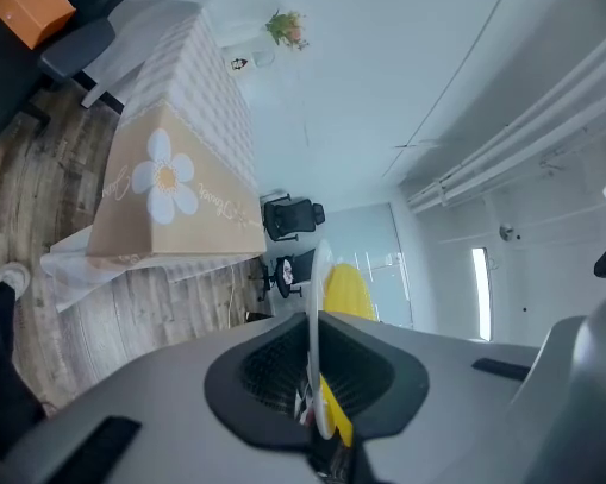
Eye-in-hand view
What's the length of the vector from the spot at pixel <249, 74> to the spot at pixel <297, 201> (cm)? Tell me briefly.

Going straight from the spot at pixel <249, 74> to the spot at pixel <297, 201> covers 190.9 cm.

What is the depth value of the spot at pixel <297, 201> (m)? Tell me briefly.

From the viewpoint of this photo, the spot at pixel <297, 201> is 2.516 m away.

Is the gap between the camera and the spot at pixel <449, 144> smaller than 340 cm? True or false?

true

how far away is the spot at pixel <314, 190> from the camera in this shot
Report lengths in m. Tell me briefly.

Along the camera's viewing axis, the spot at pixel <314, 190> is 2.273 m out.

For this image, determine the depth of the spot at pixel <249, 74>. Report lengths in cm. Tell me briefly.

The camera is separated from the spot at pixel <249, 74> by 62.6 cm.

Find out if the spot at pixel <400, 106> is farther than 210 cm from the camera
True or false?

false

